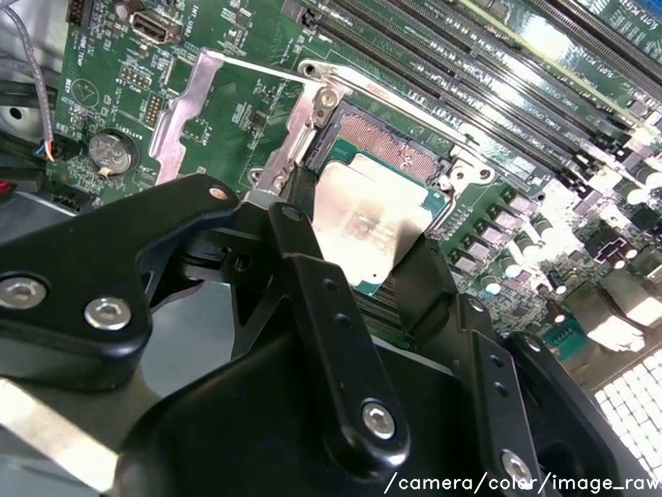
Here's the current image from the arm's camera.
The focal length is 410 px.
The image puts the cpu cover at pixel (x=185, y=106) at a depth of 5 inches.
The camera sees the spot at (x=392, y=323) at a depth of 10 inches.
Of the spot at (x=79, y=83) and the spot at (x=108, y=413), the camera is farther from the spot at (x=79, y=83).
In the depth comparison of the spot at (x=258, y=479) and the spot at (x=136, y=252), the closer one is the spot at (x=258, y=479).
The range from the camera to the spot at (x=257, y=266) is 4 inches.
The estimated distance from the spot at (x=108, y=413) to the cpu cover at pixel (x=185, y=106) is 4 inches.
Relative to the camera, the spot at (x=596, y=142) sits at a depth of 7 inches.
